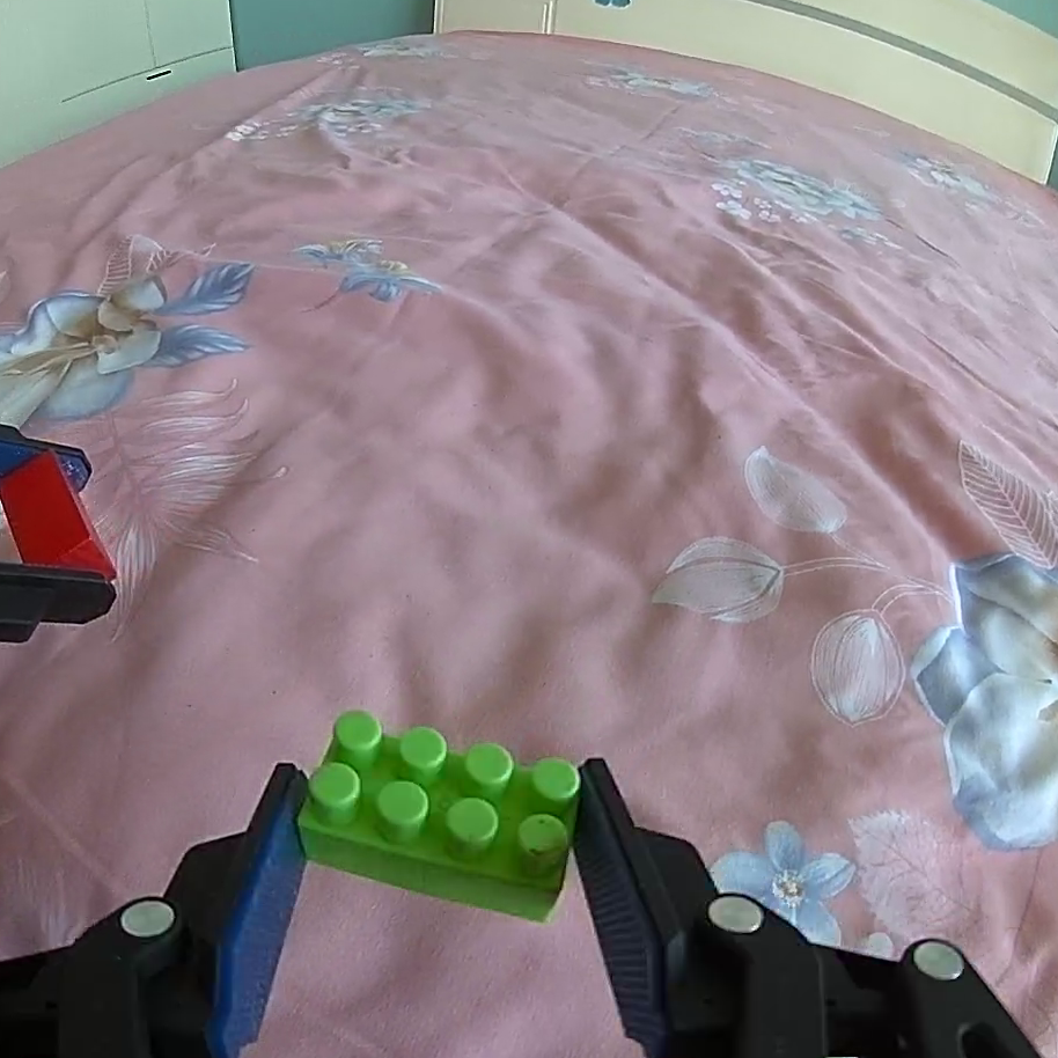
From the viewpoint of this photo, the green toy brick located at [410, 812] is 4.0 in away.
At its longest, the green toy brick located at [410, 812] measures roughly 1.6 in.
